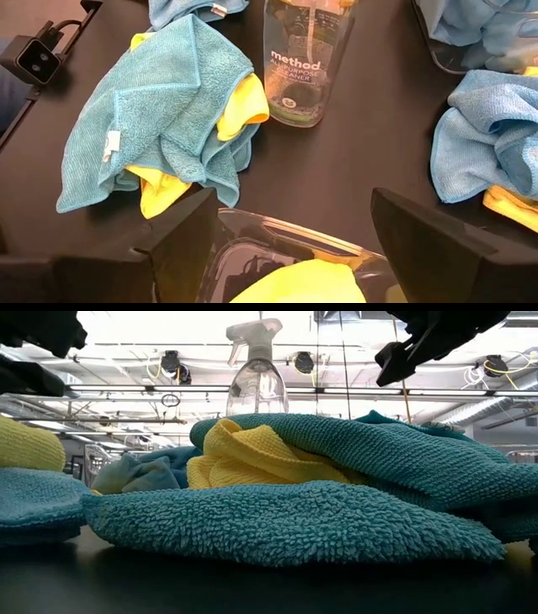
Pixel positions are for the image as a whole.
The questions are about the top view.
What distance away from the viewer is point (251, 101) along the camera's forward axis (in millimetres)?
291

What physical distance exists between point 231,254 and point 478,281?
0.250 metres

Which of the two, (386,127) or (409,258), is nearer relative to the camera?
(409,258)

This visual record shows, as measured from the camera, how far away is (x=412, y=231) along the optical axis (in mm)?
81

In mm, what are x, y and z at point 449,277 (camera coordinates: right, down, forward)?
(45, 31, 68)

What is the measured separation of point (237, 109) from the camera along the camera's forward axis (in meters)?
0.293

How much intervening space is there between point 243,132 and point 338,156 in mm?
116

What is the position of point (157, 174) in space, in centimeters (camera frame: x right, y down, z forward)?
(-11.5, 2.1, 27.6)

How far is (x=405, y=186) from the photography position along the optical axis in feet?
1.022

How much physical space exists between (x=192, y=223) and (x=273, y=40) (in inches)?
8.24

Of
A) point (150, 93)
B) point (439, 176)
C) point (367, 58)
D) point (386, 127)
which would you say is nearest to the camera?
point (150, 93)

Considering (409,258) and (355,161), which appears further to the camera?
(355,161)

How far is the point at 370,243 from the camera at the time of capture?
0.285 m

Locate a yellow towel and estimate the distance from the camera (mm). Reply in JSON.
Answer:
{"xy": [307, 282], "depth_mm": 214}

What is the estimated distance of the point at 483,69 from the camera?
1.207 ft

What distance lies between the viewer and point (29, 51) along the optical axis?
33.2cm

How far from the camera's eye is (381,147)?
332 millimetres

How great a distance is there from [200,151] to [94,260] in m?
0.261
